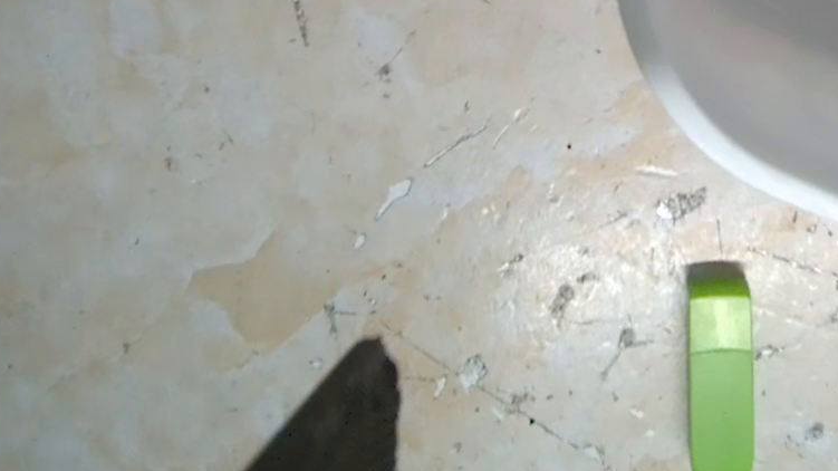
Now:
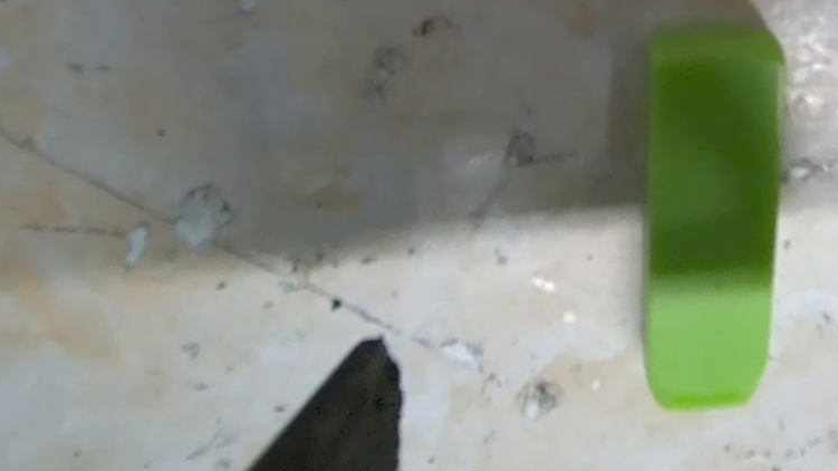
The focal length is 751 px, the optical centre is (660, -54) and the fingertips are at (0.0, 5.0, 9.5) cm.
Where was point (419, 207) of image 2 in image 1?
[575, 368]
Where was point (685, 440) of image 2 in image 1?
out of view
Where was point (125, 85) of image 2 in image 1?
[447, 306]
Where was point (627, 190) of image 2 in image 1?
[679, 361]
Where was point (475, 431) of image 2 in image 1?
out of view
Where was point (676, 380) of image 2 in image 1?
[708, 467]
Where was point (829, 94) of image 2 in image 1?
[779, 311]
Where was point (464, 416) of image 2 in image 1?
out of view
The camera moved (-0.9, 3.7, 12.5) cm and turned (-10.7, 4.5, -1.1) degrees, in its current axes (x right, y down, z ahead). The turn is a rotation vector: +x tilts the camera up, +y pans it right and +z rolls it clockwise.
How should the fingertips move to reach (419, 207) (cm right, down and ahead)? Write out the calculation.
Match in image 1: (575, 368)
Lens distortion: small
Corrected for the turn = (575, 368) rotated by (10.7, -4.5, 1.1) degrees = (518, 201)
Disparity in x = 518 - 419 = 99 px
Pixels from centre = 518 - 660 = -142 px
Depth = (focal length · move right - pixels from centre · move ahead) / disparity = (751 · (-0.9) - (-142) · 12.5) / 99 = (-675.9 - (-1775)) / 99 = 1099.1 / 99 = 11.1 cm
Right of the camera ≈ -3.6 cm
Down from the camera ≈ 3.6 cm
From the fingertips = (right, down, depth) - fingertips = (-3.6, 3.6, 11.1) - (0.0, 5.0, 9.5) = (-3.6, -1.4, 1.6) cm
If I closed now, would that point be between the fingertips? no
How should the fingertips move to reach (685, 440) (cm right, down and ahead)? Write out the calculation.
Match in image 1: out of view, so can't triangulate
Depth by eye ≈ 12.7 cm
Right of the camera ≈ 0.4 cm
Down from the camera ≈ 7.8 cm
From the fingertips = (right, down, depth) - fingertips = (0.4, 7.8, 12.7) - (0.0, 5.0, 9.5) = (0.4, 2.8, 3.2) cm
If I closed now, would that point be between the fingertips? no
